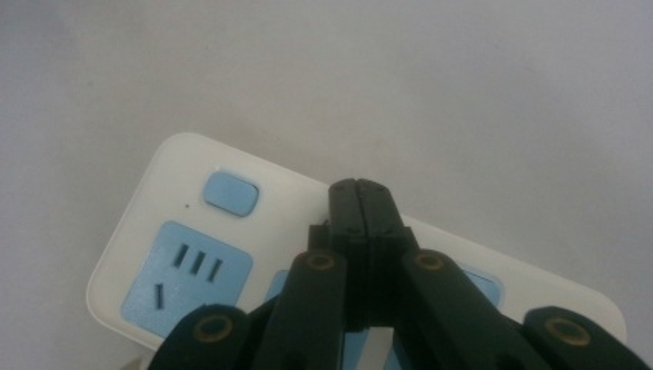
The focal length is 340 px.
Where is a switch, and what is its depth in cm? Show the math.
Pixel: (230, 193)
Edges: (206, 181), (255, 205)
Size in pixels = sqrt((255 - 206)^2 + (205 - 181)^2) = 55 px
Physical size: about 1.9 cm
Depth = focal length * physical size / size in pixels = 340 * 1.9 / 55 = 11.7 cm
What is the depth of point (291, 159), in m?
0.148
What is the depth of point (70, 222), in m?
0.143
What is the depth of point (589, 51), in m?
0.155
